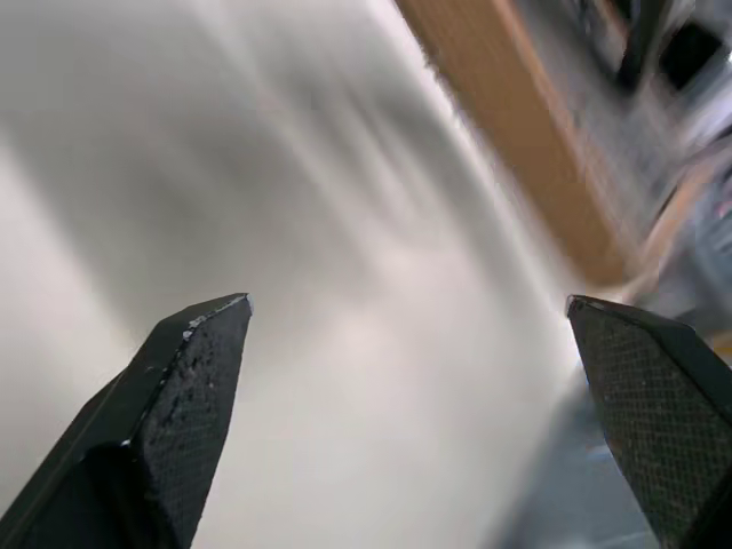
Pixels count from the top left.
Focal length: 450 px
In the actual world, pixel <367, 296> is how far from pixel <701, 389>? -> roughly 17.6 cm
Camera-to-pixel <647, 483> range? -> roughly 7.1 cm
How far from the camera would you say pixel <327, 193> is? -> roughly 24.7 cm
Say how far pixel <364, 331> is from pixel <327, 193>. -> roughly 8.0 cm
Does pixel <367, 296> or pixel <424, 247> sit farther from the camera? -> pixel <424, 247>
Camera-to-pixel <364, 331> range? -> roughly 21.8 cm
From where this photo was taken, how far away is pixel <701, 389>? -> roughly 6.1 cm
